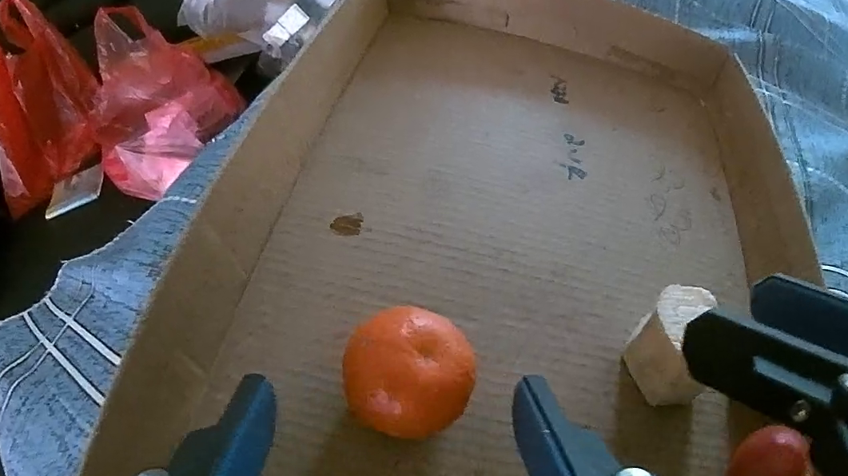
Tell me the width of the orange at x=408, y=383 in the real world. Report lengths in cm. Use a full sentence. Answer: Edge to edge, the orange at x=408, y=383 spans 3.3 cm.
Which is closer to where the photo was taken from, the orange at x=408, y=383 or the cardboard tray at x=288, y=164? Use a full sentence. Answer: When the orange at x=408, y=383 and the cardboard tray at x=288, y=164 are compared by distance to the camera, the closer is the orange.
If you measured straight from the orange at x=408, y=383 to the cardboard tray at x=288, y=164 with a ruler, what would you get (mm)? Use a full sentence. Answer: From the orange at x=408, y=383 to the cardboard tray at x=288, y=164 it is 98 mm.
